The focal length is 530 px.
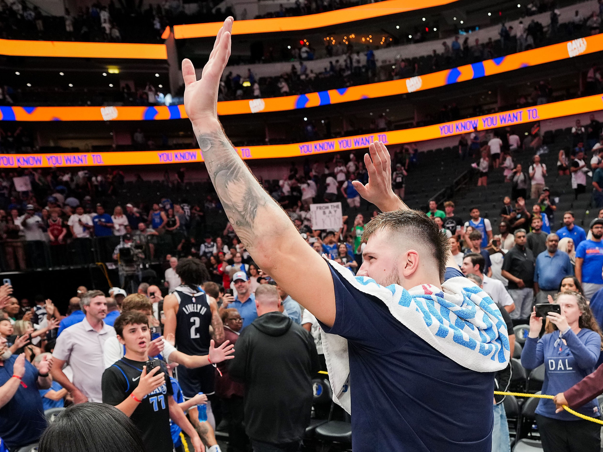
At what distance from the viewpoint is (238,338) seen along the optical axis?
4.47m

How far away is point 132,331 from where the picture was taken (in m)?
3.57

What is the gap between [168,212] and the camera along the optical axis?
16380 mm

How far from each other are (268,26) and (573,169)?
20112mm

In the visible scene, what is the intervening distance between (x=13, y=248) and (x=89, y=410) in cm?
1351

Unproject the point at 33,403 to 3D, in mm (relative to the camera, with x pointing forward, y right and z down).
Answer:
(4084, -2068, 1373)

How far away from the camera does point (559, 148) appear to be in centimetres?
1820

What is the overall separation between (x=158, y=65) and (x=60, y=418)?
2960 centimetres

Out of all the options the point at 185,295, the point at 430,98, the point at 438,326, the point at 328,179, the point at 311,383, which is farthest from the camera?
the point at 430,98

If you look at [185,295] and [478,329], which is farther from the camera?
[185,295]

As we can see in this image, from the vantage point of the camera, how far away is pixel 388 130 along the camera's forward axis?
995 inches

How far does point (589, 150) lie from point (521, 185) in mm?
4221

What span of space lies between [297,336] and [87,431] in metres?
3.19

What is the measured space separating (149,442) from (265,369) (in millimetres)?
1124

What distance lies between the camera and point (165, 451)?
348 centimetres

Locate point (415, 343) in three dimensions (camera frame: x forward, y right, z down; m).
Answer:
(1.42, 0.30, 0.31)

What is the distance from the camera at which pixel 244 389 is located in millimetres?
4458

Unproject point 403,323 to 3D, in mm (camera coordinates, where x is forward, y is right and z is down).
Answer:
(1392, 267, 254)

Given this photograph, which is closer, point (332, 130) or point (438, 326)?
point (438, 326)

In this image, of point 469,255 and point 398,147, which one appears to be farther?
point 398,147

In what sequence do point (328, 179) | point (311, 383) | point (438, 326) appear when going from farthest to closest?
point (328, 179)
point (311, 383)
point (438, 326)

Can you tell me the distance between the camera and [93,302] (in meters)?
4.85

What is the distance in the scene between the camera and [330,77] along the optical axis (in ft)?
85.7
